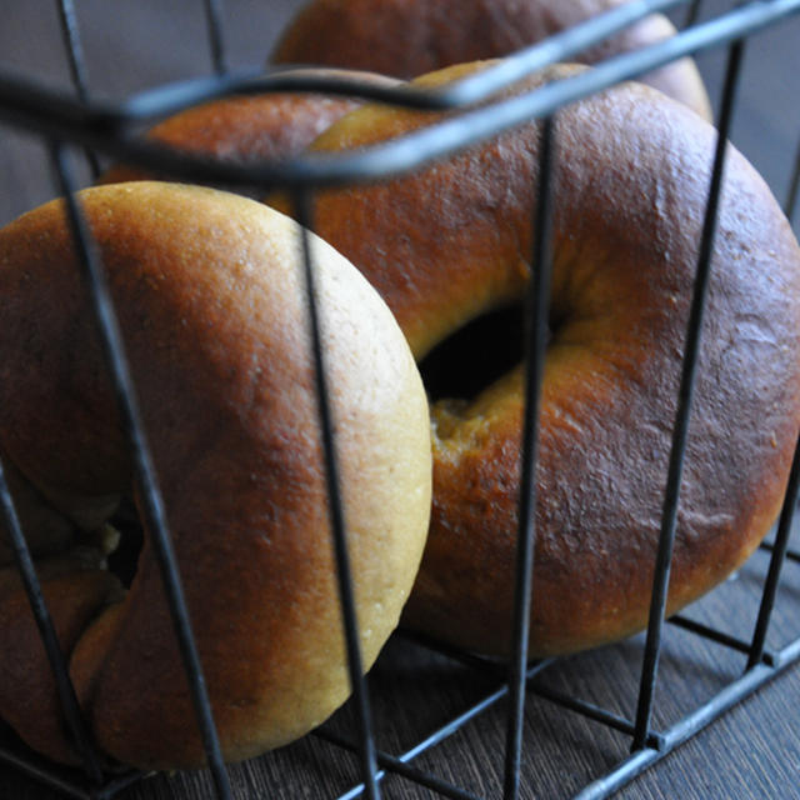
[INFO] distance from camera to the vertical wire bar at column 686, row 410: 251 mm.
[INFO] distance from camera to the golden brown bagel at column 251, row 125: 337 mm.
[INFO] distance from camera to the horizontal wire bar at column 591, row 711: 292 mm.
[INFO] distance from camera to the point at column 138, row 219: 264 mm.
